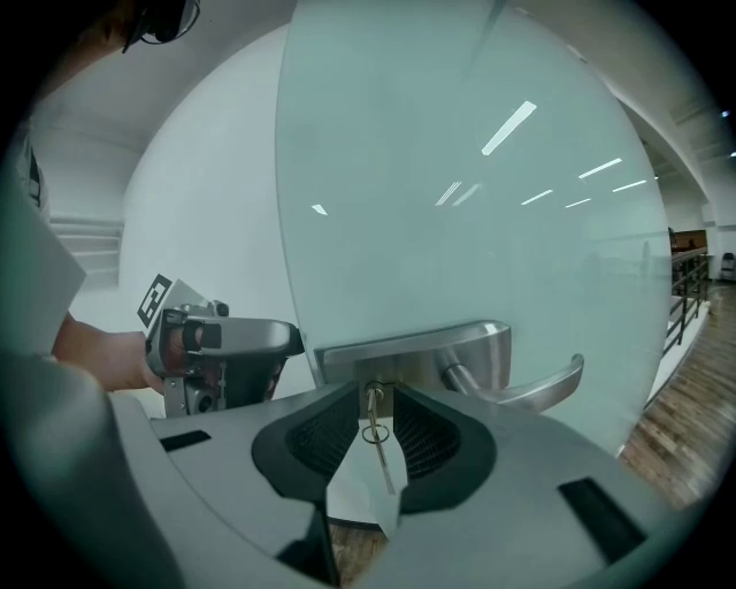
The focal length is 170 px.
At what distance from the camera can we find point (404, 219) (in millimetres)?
133

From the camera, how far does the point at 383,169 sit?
130mm

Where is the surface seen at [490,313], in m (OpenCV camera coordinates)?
(0.105, 0.016, 0.135)

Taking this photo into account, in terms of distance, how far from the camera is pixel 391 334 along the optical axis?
0.461 feet

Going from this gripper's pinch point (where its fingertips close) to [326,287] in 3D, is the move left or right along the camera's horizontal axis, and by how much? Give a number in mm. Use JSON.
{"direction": "left", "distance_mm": 30}

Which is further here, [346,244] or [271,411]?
[346,244]

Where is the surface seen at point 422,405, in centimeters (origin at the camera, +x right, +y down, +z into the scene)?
(2.5, 5.4, 7.5)

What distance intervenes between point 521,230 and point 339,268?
6.76 inches

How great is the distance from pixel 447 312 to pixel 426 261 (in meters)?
0.046

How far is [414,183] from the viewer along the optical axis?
0.427ft

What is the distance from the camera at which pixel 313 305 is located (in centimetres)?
14.2

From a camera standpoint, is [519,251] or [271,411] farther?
[519,251]

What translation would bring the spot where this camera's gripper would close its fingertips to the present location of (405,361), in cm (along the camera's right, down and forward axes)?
(3.5, 0.2, 2.8)

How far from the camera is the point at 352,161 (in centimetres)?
13.1

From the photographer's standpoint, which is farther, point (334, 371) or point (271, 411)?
point (334, 371)

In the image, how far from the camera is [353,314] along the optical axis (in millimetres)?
141

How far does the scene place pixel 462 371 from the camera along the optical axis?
4.93 inches

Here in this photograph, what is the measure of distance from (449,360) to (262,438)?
0.135 m

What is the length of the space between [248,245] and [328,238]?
0.192m

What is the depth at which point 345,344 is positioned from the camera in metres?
0.144

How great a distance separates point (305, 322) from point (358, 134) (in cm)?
18.2

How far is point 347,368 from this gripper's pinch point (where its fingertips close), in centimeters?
3.5

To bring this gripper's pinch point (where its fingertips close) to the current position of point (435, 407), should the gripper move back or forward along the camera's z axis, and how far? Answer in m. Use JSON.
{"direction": "back", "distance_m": 0.037}

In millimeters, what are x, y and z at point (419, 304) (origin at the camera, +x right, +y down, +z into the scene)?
(39, 8, 138)

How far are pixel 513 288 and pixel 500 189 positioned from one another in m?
0.094
